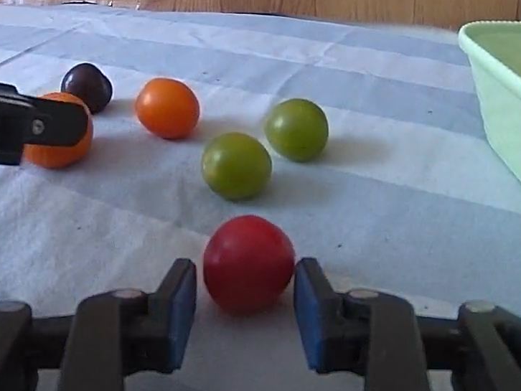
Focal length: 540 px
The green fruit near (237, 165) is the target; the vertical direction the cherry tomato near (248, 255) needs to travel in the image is up.
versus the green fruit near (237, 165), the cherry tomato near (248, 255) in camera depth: closer
